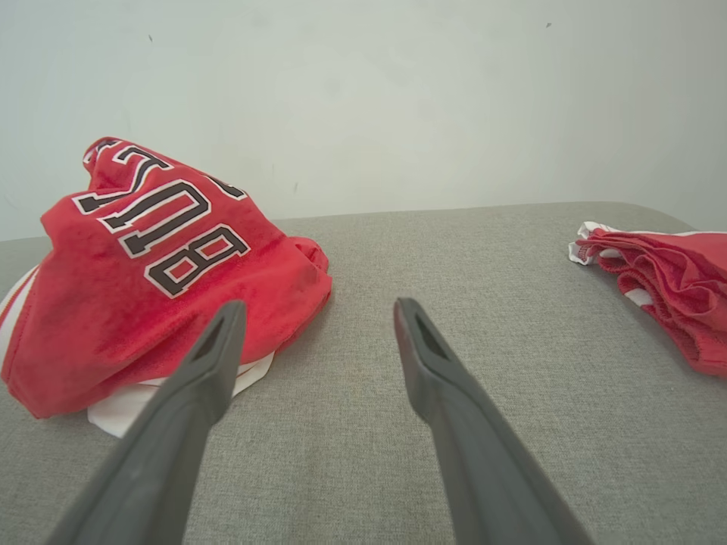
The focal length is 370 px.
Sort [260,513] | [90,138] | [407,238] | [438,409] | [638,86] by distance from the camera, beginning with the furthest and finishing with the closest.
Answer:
[90,138], [638,86], [407,238], [260,513], [438,409]

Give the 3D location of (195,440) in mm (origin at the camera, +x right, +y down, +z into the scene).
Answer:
(-34, 33, 69)

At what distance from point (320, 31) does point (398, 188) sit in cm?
25.2

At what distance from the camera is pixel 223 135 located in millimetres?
600

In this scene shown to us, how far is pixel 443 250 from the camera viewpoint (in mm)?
357

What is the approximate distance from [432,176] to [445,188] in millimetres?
29

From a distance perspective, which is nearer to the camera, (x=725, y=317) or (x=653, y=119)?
(x=725, y=317)

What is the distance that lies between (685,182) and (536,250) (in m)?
0.447

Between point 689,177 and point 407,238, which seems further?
point 689,177

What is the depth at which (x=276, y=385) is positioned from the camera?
0.223 metres

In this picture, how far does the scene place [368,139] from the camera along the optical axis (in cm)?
59.8

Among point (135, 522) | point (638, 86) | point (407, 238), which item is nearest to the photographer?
point (135, 522)

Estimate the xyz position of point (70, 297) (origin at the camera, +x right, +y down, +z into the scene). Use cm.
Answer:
(-13.8, 1.1, 16.0)

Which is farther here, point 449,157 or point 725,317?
point 449,157

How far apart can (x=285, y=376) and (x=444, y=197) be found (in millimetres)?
485

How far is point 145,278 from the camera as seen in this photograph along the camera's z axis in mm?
185

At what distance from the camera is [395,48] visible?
0.543 metres

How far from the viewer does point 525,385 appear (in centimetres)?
21.9

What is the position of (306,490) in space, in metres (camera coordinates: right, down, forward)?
(-0.028, 0.108, 0.173)

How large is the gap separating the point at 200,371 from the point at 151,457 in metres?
0.022

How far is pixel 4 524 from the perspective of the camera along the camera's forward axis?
6.36 inches

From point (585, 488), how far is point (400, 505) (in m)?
0.087

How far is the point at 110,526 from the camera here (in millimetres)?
47
